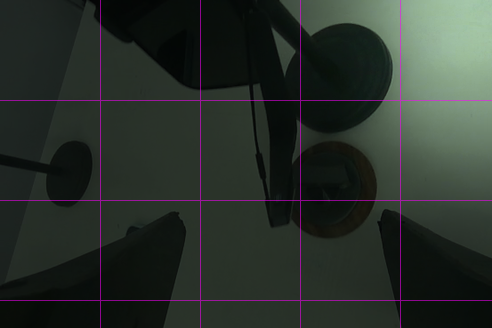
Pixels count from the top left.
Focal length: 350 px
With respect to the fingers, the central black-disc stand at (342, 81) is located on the right.
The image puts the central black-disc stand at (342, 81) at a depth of 33 centimeters.
